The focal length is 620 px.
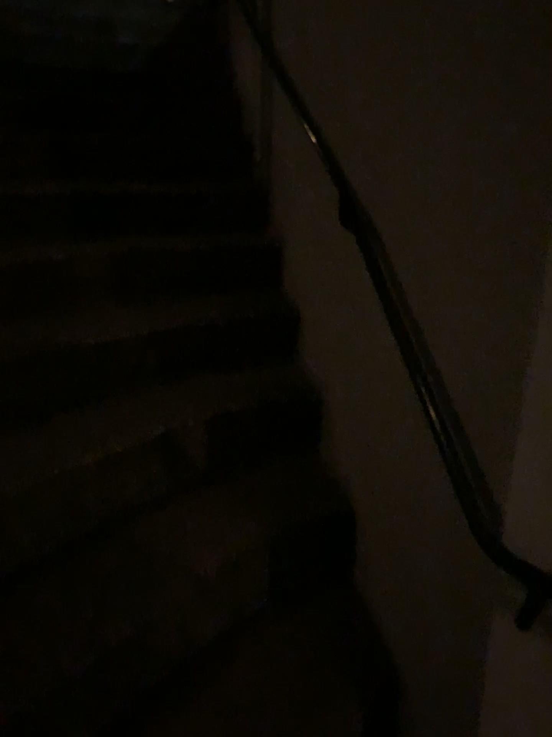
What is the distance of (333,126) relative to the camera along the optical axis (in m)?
1.60

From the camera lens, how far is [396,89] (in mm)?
1185

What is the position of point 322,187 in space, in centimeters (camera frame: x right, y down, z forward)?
(14, -50, 180)

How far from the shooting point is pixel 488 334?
2.93 feet

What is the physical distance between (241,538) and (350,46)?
1.17 meters

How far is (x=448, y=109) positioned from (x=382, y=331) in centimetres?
51

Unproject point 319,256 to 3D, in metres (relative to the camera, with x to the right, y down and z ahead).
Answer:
(0.13, -0.30, 1.81)

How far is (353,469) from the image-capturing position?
154 centimetres

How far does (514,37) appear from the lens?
2.66 feet

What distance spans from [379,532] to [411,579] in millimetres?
192

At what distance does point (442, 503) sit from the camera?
1078mm

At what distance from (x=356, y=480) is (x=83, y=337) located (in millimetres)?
847

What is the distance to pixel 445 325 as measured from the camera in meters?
1.03

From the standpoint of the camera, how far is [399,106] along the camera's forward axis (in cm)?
117

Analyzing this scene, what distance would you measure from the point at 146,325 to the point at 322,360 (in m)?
0.54

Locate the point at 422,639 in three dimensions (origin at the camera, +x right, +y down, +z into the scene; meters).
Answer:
(0.28, 0.53, 1.18)

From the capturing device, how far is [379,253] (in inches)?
51.0
